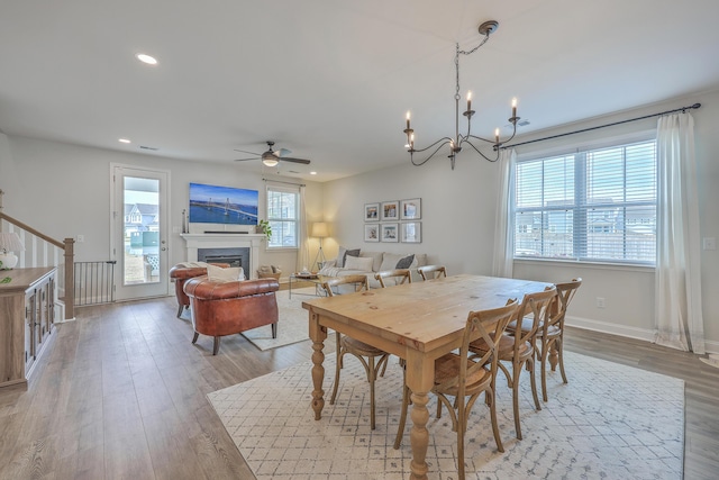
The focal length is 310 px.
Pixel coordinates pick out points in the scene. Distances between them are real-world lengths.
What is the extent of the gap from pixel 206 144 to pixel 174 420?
4.16 meters

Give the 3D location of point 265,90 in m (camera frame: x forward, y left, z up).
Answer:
(3.07, 0.94, 1.50)

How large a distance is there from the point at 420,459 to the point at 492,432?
2.34 ft

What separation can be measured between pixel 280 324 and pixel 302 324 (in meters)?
0.29

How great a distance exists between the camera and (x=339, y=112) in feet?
11.9

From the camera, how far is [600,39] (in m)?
2.24

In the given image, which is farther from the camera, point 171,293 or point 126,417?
point 171,293

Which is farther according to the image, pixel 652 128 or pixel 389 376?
pixel 652 128

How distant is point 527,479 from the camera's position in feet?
4.91

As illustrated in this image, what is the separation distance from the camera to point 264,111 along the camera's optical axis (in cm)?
360

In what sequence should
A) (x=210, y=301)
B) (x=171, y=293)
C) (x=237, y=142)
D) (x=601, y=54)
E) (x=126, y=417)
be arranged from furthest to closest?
(x=171, y=293) > (x=237, y=142) > (x=210, y=301) > (x=601, y=54) > (x=126, y=417)

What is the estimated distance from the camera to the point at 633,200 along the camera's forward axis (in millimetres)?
3541

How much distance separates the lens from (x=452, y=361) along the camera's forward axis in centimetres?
177

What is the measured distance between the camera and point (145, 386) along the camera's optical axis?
2410 millimetres

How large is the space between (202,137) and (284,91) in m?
2.14

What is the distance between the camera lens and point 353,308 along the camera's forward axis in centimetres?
188

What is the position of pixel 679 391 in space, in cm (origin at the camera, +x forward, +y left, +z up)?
(230, -240, -114)

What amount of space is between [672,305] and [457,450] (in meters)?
3.20

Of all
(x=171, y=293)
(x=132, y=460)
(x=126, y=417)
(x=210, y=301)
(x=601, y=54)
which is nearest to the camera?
(x=132, y=460)

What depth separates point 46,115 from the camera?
3.67 metres

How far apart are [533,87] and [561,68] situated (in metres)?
0.34

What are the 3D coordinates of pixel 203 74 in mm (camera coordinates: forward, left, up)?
(2764, 1403, 1490)

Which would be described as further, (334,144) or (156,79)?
(334,144)
